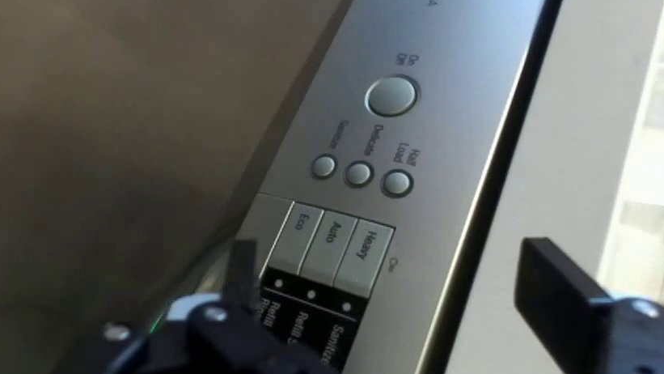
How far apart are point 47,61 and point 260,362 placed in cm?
41.6

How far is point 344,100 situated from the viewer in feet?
0.897

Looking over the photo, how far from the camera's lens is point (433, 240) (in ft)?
0.758

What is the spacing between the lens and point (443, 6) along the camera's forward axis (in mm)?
285

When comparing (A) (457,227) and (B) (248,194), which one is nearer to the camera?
(A) (457,227)

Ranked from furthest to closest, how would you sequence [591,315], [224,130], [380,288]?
[224,130] > [380,288] > [591,315]

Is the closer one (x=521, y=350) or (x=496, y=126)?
(x=521, y=350)

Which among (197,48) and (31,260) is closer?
(31,260)

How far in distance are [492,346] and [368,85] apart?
4.99 inches

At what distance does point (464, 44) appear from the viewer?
0.271m

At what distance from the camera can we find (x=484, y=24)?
10.79 inches

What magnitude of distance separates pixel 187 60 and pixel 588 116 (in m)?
0.229

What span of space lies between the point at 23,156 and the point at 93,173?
0.078 meters

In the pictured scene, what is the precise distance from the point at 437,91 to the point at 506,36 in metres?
0.040

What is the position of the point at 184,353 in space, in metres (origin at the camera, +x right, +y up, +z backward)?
(-0.029, -0.032, -0.113)

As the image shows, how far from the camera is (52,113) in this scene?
396 mm

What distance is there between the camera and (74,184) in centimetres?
34.6

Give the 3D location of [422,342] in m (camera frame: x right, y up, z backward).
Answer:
(0.032, -0.055, -0.215)

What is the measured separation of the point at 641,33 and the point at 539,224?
0.292 ft

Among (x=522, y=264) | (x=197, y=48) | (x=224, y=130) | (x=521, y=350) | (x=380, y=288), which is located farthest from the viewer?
(x=197, y=48)

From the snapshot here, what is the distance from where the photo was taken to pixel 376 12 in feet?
0.971

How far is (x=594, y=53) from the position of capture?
9.67 inches

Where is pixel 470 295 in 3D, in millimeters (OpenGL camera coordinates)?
(49, -39, -218)
